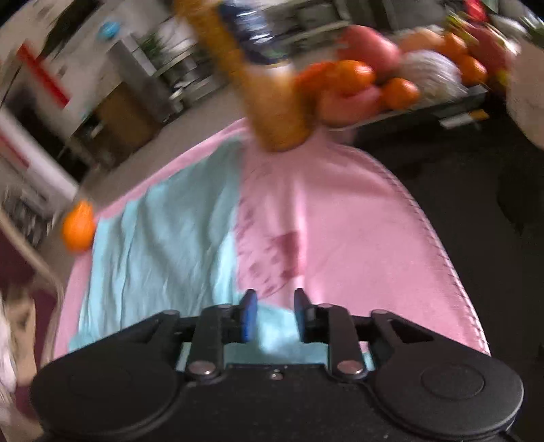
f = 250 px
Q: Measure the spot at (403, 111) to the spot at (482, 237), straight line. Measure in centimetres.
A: 16 centimeters
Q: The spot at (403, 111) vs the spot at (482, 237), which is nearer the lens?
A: the spot at (482, 237)
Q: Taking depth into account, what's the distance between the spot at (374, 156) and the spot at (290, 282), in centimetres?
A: 16 centimeters
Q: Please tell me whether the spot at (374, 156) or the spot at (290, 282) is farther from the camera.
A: the spot at (374, 156)
